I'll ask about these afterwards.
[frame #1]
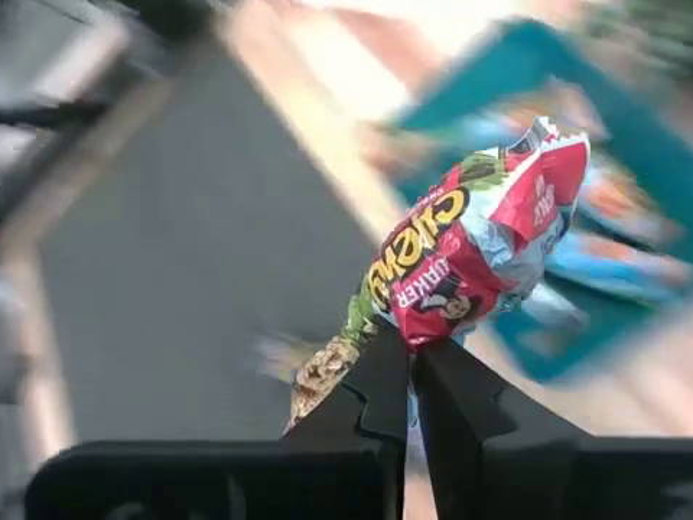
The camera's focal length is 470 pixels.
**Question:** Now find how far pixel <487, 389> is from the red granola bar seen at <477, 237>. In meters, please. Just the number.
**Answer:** 0.028

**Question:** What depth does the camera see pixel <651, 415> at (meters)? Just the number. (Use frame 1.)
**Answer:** 0.246

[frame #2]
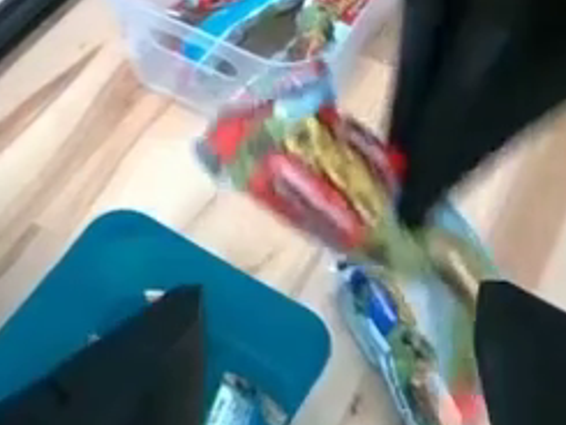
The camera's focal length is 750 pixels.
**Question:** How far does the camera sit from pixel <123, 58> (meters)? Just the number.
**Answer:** 0.493

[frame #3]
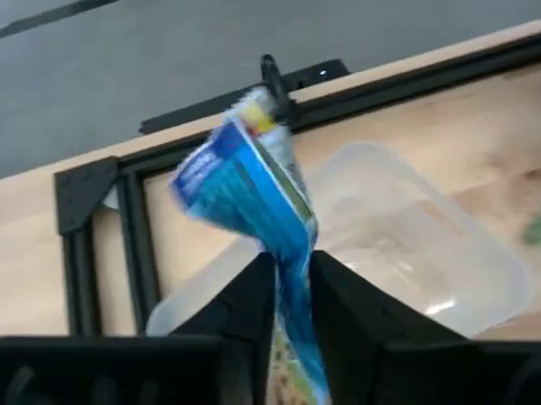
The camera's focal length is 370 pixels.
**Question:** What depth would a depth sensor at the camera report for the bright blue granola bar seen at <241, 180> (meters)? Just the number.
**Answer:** 0.091

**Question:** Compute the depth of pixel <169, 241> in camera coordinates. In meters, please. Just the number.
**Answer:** 0.320

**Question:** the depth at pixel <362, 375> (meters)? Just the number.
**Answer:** 0.066

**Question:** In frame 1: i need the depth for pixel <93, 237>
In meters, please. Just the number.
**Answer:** 0.548

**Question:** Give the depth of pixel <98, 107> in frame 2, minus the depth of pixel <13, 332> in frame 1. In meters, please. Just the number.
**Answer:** -0.102

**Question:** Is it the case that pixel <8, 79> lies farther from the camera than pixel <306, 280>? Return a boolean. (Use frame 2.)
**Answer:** True

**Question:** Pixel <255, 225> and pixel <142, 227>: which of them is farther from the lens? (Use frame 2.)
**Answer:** pixel <255, 225>

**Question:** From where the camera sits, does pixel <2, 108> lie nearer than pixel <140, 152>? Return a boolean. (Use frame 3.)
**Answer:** False

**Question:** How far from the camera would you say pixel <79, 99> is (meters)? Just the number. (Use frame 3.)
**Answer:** 1.292

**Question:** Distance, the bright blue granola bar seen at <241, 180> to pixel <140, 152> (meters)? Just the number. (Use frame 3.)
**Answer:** 0.270

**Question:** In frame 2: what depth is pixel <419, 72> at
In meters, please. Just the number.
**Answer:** 0.191

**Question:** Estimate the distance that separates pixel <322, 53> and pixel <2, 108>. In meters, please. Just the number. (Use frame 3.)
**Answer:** 1.188

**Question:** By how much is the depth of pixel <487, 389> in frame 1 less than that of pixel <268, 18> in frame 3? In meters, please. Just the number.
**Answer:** 1.276

